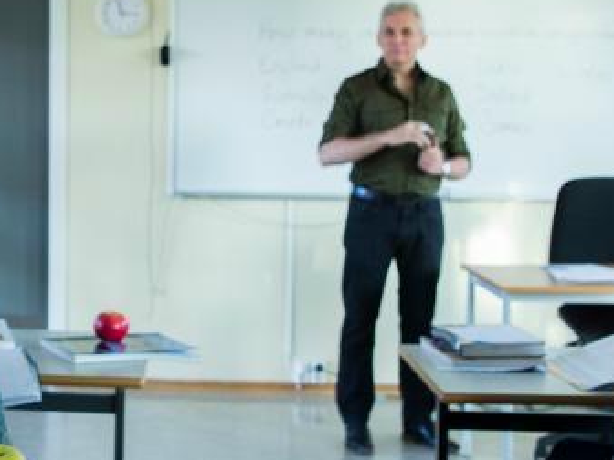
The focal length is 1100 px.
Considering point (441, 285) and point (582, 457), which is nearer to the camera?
point (582, 457)

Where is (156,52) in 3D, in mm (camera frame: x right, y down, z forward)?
(-688, -822, 5022)

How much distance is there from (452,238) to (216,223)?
1061mm

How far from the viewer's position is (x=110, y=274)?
16.8 ft

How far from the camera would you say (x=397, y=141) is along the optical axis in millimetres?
4277

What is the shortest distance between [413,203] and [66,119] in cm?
167

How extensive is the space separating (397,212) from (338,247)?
0.82 meters

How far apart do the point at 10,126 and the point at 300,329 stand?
1.66 meters

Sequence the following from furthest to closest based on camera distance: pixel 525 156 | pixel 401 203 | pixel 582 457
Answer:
pixel 525 156 → pixel 401 203 → pixel 582 457

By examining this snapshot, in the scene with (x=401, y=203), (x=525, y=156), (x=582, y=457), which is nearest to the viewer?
(x=582, y=457)

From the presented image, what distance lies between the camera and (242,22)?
5026 millimetres

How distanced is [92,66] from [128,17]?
11.2 inches

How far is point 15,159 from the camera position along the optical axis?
5054mm

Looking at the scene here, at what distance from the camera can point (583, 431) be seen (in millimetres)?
2868

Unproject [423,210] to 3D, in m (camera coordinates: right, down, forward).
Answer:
(0.43, -0.08, 4.46)

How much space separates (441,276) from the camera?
520cm

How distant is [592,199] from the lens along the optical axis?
4444 mm

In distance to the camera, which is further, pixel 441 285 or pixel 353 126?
pixel 441 285

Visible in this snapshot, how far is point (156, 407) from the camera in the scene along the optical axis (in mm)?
4815

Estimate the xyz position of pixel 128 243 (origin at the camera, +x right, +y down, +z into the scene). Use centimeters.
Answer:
(-83, 7, 513)

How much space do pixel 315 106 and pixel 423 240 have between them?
38.5 inches

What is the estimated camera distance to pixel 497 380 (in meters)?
2.58
